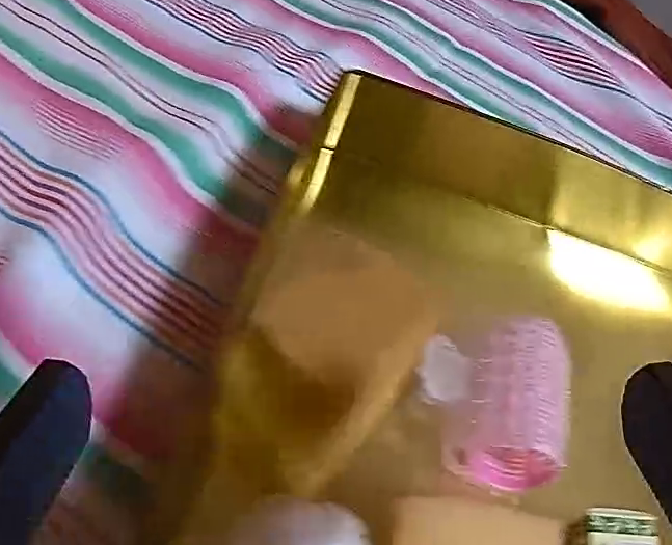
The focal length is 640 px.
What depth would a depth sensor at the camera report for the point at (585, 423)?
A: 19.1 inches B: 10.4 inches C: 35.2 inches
B

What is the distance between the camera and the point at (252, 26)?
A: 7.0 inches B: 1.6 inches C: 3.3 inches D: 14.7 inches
D

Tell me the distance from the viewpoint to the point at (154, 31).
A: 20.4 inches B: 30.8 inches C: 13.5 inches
C

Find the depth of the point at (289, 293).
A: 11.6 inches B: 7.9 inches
B

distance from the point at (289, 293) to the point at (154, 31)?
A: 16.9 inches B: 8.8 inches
B

